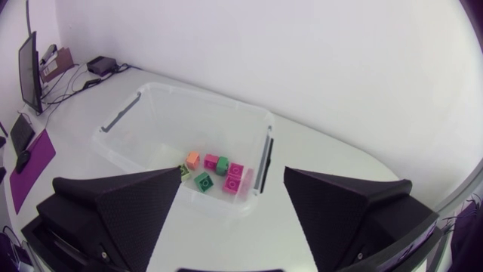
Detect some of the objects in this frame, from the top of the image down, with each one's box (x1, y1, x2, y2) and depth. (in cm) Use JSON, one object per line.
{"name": "clear plastic storage box", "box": [93, 83, 274, 217], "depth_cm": 39.7}
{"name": "pink toy block", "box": [186, 152, 200, 170], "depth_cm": 37.9}
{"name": "pink toy block", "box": [204, 154, 219, 171], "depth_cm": 38.2}
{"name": "green toy block", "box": [215, 156, 229, 176], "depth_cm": 37.4}
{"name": "pink toy block", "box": [227, 162, 244, 178], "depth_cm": 38.0}
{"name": "green toy block", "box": [179, 164, 191, 181], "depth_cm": 37.3}
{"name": "green toy block", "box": [194, 172, 214, 193], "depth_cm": 34.9}
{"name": "pink toy block", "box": [223, 175, 241, 194], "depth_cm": 35.8}

